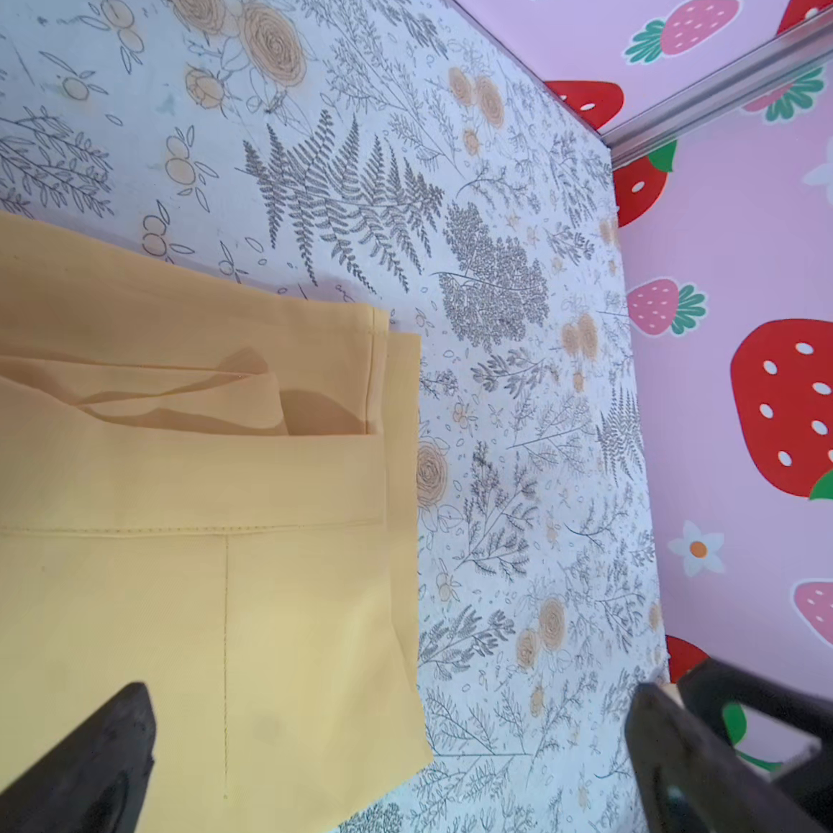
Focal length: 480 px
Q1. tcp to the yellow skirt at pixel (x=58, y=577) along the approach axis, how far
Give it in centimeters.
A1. About 6.1 centimeters.

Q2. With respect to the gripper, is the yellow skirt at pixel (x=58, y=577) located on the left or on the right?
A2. Left.

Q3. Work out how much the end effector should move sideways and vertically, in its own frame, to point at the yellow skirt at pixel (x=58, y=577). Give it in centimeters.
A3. Left 10.9 centimeters / down 2.4 centimeters.

